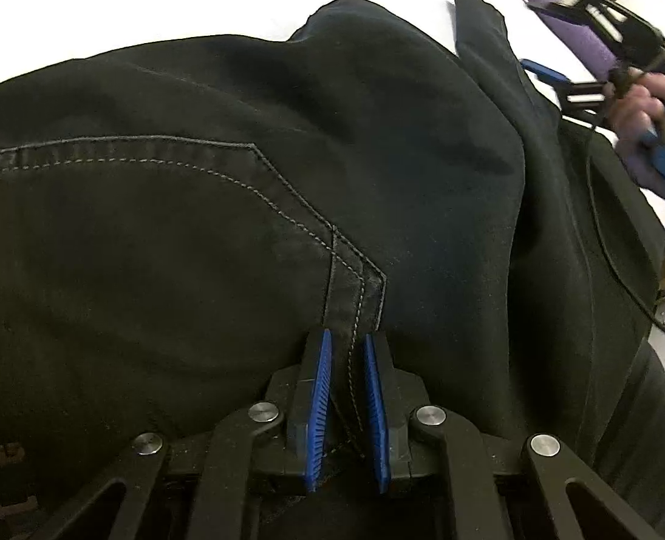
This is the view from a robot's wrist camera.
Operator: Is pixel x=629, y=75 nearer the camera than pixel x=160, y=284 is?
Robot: no
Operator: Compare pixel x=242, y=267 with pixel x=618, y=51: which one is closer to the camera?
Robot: pixel x=242, y=267
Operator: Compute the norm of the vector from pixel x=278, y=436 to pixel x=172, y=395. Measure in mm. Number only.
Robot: 38
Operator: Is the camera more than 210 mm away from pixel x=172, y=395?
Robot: no
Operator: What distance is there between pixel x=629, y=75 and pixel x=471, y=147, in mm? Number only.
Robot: 245
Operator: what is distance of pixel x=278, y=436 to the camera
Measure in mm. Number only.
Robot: 76
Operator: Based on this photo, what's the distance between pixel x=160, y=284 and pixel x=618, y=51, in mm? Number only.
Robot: 399
